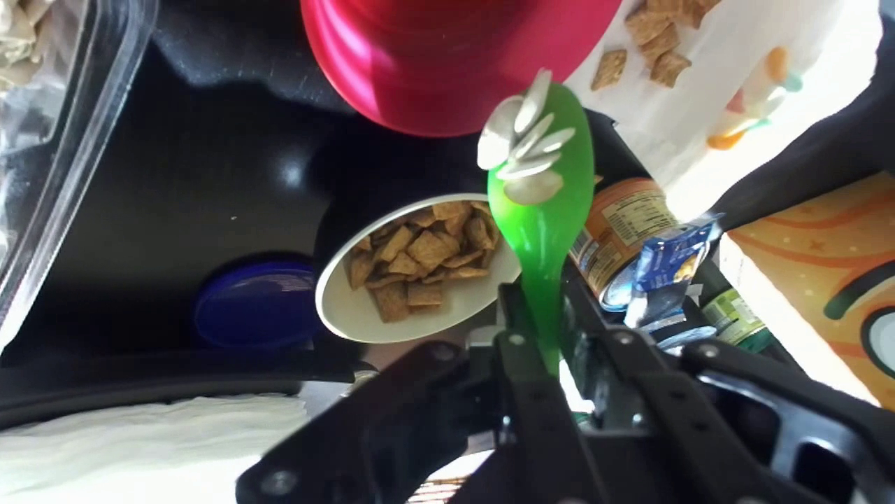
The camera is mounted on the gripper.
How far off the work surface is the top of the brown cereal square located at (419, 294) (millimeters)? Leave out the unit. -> 57
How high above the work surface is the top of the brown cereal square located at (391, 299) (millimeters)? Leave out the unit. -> 56
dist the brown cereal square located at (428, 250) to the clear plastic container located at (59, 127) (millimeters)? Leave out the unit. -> 175
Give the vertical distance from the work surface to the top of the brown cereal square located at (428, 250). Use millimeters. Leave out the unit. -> 49
